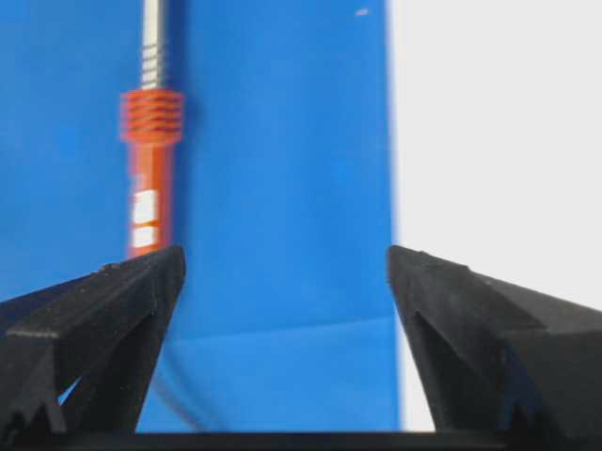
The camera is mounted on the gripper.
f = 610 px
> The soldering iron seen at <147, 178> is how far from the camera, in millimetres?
285 mm
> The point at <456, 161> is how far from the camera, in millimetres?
319 mm
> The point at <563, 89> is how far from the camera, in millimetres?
314 mm
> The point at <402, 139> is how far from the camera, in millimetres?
314 mm
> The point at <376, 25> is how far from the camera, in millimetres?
305 mm
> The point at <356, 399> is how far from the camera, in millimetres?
328 mm
